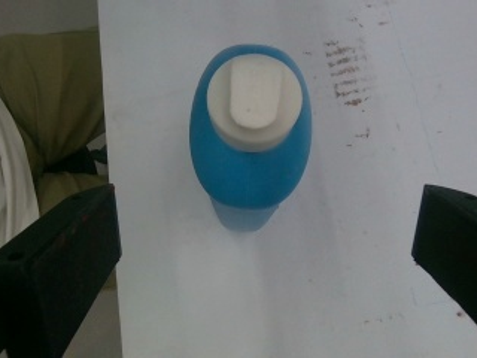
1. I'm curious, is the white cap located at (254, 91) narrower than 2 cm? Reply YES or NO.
NO
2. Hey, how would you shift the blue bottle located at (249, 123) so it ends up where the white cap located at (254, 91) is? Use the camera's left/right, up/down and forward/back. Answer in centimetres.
0.1 cm to the right; 1.0 cm up; 0.2 cm forward
